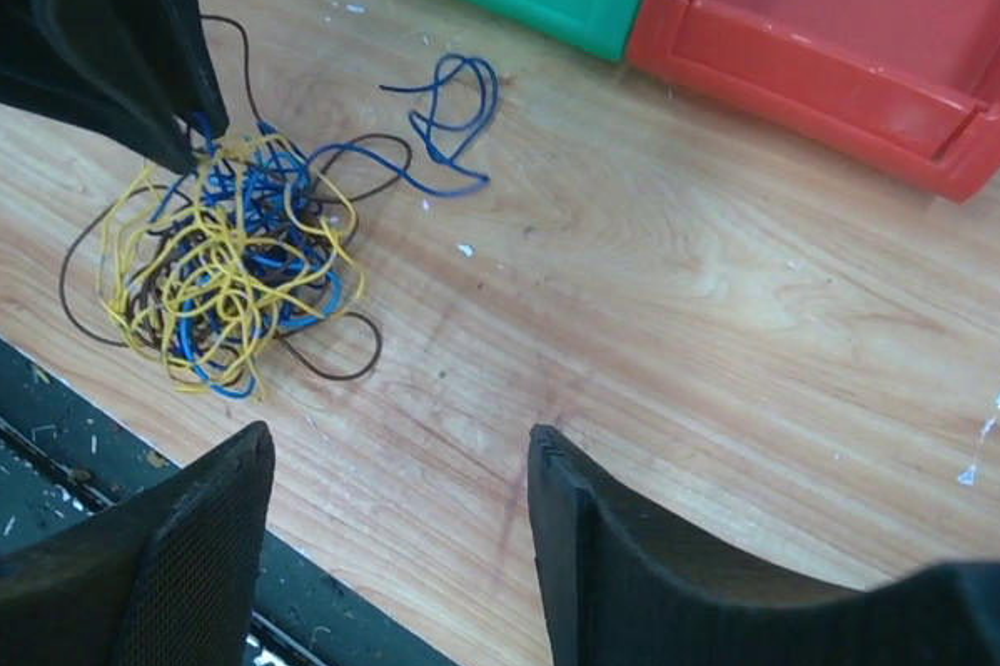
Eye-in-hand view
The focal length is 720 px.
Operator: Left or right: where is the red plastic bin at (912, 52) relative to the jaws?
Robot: right
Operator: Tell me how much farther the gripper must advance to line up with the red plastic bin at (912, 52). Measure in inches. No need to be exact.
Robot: 7
